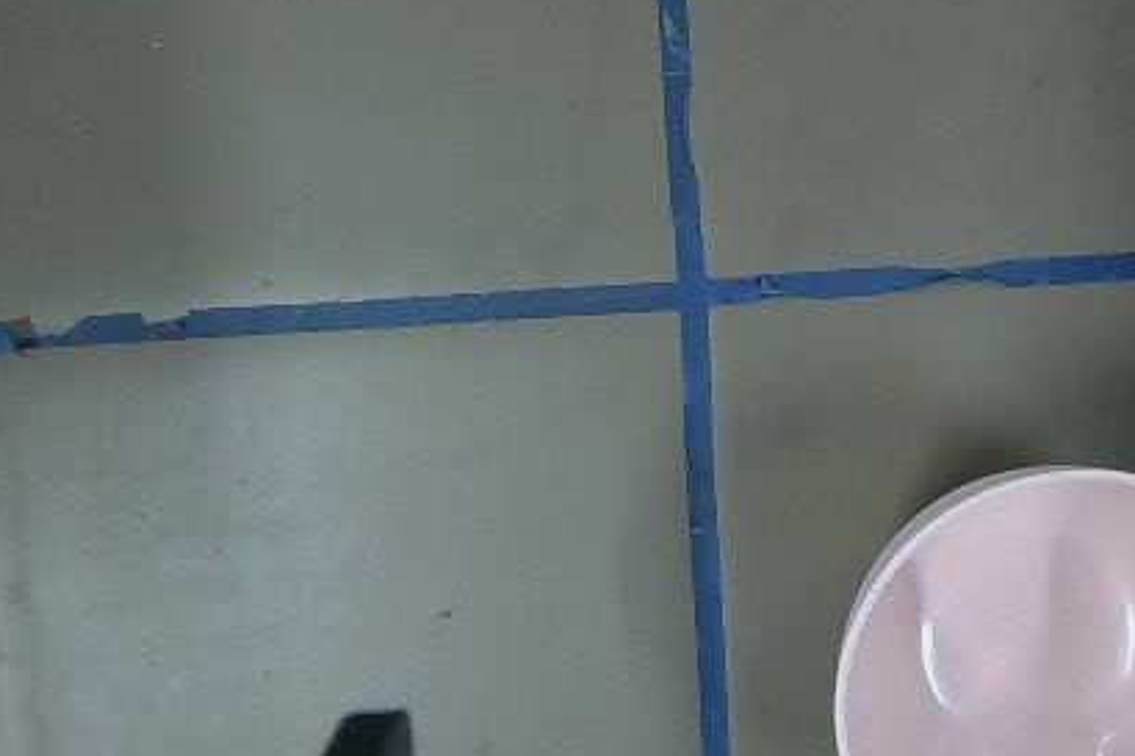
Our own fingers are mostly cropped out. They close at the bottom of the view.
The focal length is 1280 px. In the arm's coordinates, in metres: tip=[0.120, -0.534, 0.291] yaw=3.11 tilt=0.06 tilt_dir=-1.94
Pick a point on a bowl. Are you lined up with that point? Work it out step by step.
Bowl: pixel (1075, 690)
Going straight down, the gripper lands at: (722, 408)
Offset right in the image: about 0.126 m
Offset up in the image: about -0.104 m
Image right, in the arm's axes = (cos(yaw), sin(yaw)) = (cos(3.11), sin(3.11)) = (-1.000, 0.032)
Image up, in the arm's axes = (-sin(yaw), cos(yaw)) = (-0.032, -1.000)
Move = offset right * image right + offset up * image up = 0.126 * (-1.000, 0.032) + (-0.104) * (-0.032, -1.000) = (-0.123, 0.108) m
New position = tip + move = (0.120, -0.534) + (-0.123, 0.108) = (-0.003, -0.426) m
Distance to move = sqrt((-0.123)^2 + 0.108^2) = 0.164 m
Lined up (within 0.02 m)? 0.164 >= 0.02, so no
